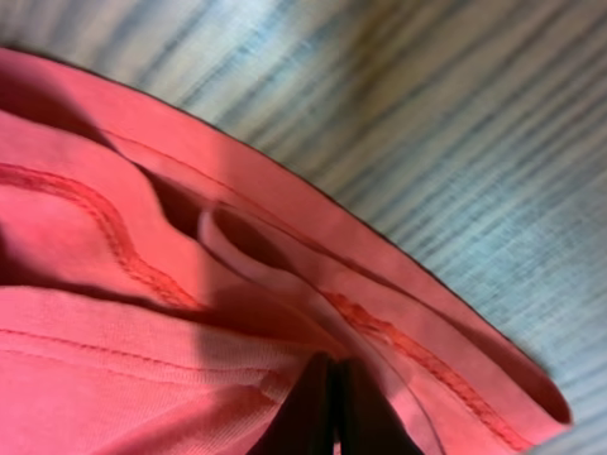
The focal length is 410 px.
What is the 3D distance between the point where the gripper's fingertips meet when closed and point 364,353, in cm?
2.9

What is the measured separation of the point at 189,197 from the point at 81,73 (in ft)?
0.121

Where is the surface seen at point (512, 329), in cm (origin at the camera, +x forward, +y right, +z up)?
(12.1, 6.4, -3.1)

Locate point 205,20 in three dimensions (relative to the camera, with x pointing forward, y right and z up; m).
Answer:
(0.090, -0.021, 0.045)

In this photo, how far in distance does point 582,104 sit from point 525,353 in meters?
0.077

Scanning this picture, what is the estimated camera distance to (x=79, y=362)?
133mm

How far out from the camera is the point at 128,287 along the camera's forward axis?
0.121 m

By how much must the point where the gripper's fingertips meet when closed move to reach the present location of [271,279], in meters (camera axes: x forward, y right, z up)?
(0.020, -0.016, 0.020)

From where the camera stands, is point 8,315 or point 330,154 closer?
point 330,154

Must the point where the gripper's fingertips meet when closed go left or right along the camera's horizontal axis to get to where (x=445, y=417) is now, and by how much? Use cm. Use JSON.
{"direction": "right", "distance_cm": 3.8}

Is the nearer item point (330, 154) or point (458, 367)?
point (330, 154)

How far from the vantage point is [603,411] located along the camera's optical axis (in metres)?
0.133

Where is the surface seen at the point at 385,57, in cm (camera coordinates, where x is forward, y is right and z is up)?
(8.9, 1.8, 3.8)

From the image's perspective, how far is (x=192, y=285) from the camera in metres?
0.118

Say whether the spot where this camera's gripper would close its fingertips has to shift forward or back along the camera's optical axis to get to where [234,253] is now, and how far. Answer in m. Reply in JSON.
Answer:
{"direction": "forward", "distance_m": 0.018}

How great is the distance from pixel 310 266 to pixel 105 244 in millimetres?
56

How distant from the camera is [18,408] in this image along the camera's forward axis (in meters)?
0.147

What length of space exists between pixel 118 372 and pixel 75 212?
0.053m

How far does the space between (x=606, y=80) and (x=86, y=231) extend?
134 mm

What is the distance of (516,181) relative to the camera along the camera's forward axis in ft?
0.325

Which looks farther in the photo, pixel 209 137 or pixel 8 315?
pixel 8 315

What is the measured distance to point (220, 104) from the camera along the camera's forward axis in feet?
0.320

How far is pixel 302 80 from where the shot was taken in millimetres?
93

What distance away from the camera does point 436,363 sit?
12.2 centimetres

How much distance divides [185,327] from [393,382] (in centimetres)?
6.5
